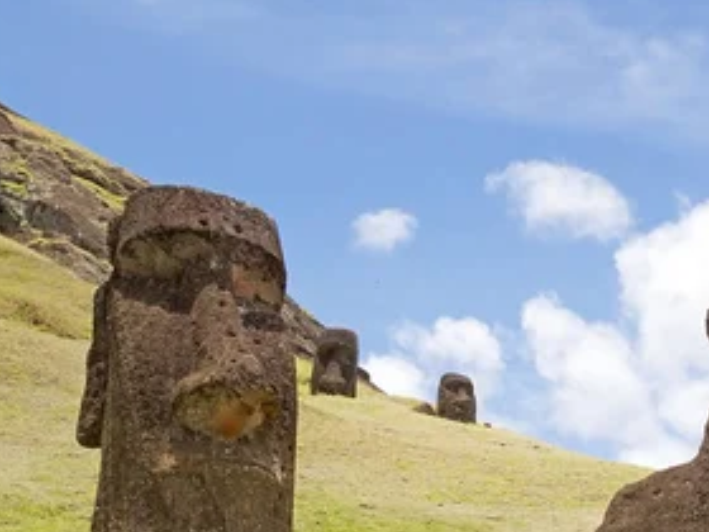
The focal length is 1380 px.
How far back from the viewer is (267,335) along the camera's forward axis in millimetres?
16070

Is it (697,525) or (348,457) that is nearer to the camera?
(697,525)

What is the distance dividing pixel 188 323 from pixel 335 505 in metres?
6.74

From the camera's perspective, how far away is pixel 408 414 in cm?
4484

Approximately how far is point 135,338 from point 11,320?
29.0 meters

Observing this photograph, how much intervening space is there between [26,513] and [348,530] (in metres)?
4.37

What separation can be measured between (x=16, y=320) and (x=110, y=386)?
95.7 feet

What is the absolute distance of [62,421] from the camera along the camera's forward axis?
2934 centimetres

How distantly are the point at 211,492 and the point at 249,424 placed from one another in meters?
0.86

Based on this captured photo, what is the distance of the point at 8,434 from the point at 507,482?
9783 mm

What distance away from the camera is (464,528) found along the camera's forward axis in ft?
68.9

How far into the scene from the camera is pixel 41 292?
49.7m

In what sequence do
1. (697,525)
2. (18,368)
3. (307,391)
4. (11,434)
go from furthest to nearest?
(307,391), (18,368), (11,434), (697,525)

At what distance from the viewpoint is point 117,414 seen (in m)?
15.5

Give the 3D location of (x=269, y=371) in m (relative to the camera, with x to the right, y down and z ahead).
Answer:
(-0.93, 1.17, 15.63)

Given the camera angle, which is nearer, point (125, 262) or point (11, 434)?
point (125, 262)

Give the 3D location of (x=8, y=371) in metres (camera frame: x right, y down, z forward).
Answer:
(-8.10, 2.50, 33.84)

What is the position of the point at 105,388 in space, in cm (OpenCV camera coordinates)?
(-293, 146, 1682)

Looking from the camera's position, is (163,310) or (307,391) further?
(307,391)

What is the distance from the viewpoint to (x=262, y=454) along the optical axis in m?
15.5

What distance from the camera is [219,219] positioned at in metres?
16.5

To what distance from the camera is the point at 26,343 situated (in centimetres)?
3775

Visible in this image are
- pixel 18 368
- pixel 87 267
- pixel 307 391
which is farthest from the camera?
pixel 87 267
